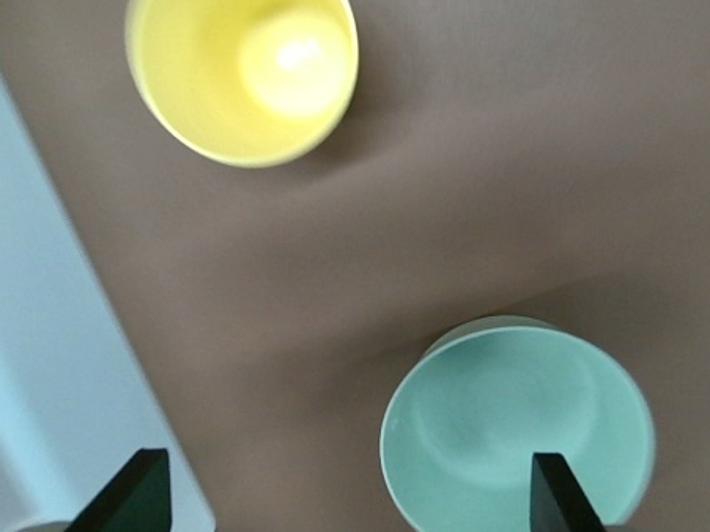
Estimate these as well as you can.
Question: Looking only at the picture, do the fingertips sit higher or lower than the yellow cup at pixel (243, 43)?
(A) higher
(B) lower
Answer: (B)

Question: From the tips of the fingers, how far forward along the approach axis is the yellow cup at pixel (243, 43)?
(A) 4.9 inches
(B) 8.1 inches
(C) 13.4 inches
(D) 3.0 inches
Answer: (A)

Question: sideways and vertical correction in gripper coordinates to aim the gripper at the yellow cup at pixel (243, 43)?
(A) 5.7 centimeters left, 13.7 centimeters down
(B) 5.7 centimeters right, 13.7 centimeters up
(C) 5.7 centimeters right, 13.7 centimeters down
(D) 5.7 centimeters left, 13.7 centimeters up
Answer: (D)

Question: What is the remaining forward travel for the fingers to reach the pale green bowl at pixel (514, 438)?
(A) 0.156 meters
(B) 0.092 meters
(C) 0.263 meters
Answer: (A)

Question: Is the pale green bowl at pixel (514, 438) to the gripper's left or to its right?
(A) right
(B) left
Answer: (A)

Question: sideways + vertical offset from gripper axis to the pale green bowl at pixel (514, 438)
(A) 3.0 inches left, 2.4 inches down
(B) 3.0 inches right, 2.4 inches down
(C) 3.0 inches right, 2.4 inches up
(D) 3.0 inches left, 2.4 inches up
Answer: (B)

